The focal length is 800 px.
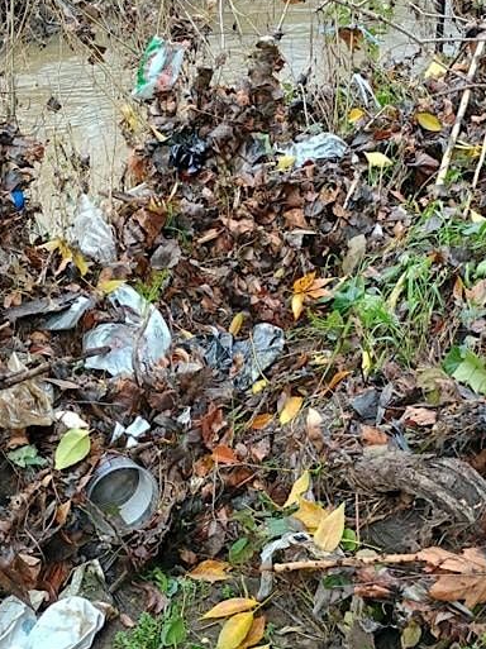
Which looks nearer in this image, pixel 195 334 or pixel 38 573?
pixel 38 573

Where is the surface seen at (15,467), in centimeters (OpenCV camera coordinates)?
(-65, 41, 227)

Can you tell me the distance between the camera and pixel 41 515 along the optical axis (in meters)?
2.17

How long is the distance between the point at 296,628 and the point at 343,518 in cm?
28

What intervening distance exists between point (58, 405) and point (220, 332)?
0.65m

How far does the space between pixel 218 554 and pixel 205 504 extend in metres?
0.15

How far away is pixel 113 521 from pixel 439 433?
3.03ft

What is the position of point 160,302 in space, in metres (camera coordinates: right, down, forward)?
(-0.30, -0.08, 2.88)

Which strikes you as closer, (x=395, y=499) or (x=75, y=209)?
(x=395, y=499)

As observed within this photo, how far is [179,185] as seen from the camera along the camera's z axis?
10.5 feet

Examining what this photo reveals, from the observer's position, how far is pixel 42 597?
209 cm

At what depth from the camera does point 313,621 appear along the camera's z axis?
1884mm

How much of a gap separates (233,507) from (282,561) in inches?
12.2

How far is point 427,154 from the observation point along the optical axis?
3.31 meters

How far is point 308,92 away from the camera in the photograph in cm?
411

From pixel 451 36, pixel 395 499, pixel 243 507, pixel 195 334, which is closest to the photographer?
pixel 395 499

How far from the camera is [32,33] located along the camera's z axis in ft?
17.7

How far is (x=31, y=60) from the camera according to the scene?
5379 mm

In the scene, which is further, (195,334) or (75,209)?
(75,209)

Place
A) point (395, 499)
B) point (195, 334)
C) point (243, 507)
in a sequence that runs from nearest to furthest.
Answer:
1. point (395, 499)
2. point (243, 507)
3. point (195, 334)

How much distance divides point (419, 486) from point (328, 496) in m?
0.33

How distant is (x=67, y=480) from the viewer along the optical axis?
2231 millimetres

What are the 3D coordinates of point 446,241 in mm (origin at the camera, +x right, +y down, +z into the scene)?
(690, -284, 2754)
